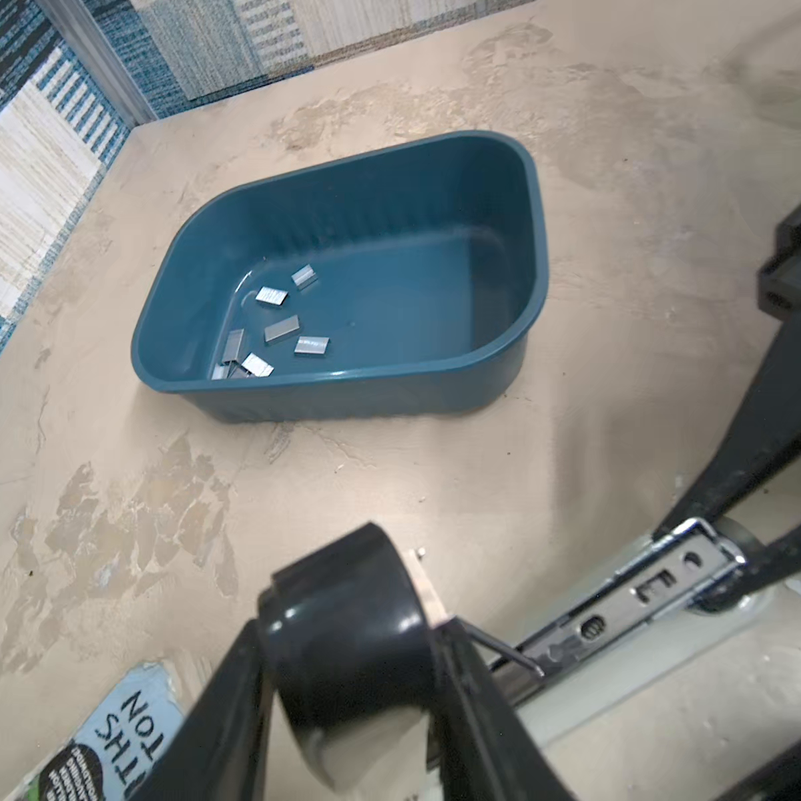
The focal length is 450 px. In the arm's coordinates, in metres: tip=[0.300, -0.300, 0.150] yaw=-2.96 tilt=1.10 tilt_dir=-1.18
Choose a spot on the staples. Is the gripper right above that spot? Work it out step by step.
Staples: at (281, 328)
Where the gripper would land: (460, 676)
Offset right in the image: about -0.098 m
Offset up in the image: about 0.206 m
Image right, in the arm's axes = (cos(yaw), sin(yaw)) = (cos(-2.96), sin(-2.96)) = (-0.984, -0.181)
Image up, in the arm's axes = (-sin(yaw), cos(yaw)) = (0.181, -0.984)
Move = offset right * image right + offset up * image up = -0.098 * (-0.984, -0.181) + 0.206 * (0.181, -0.984) = (0.134, -0.185) m
Target = tip + move = (0.300, -0.300) + (0.134, -0.185) = (0.434, -0.485) m
Length of the move = sqrt(0.134^2 + (-0.185)^2) = 0.228 m
Lined up (within 0.02 m)? 0.228 >= 0.02, so no
